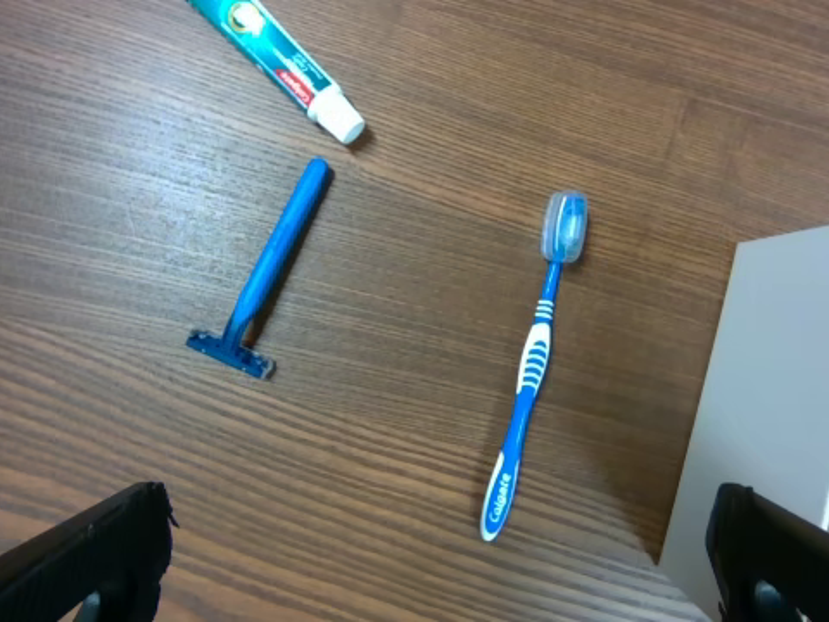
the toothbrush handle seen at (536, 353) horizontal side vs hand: right
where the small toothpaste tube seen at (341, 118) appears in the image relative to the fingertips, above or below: above
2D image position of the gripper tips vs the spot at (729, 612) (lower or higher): higher
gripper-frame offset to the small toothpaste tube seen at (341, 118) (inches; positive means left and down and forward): [+1.9, -1.5, +8.6]
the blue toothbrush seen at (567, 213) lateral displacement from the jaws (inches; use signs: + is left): -2.5
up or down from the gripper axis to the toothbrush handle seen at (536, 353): down
